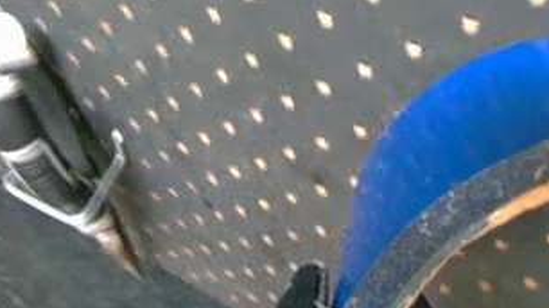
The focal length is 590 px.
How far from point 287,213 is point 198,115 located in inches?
2.13

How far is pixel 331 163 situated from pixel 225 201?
75 millimetres

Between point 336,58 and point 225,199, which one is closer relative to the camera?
point 336,58

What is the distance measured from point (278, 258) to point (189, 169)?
5.8cm

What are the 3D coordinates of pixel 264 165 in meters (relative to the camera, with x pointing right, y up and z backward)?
(-0.003, -0.004, -0.229)

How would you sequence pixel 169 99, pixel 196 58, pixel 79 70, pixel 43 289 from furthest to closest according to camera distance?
pixel 43 289 > pixel 79 70 > pixel 169 99 > pixel 196 58

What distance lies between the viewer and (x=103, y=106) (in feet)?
0.877

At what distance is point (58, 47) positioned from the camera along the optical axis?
25.3 centimetres

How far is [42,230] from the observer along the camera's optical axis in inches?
15.50

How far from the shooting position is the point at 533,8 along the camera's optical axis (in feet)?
0.402

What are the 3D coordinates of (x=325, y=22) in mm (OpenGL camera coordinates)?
(14, 36, -160)

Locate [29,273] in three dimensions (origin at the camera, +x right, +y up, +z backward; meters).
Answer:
(-0.142, -0.069, -0.377)

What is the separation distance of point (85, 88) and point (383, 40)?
157 mm

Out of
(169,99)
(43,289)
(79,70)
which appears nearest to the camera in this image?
(169,99)

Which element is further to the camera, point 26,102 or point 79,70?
point 79,70

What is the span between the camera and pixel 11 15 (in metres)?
0.246

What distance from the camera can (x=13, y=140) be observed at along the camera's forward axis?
0.227m

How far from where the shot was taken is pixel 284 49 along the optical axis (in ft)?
0.579

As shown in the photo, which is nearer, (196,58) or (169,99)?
(196,58)

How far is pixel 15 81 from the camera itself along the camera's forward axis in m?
0.220

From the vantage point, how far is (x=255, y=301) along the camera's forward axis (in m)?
0.323

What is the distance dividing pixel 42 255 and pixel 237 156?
203 mm
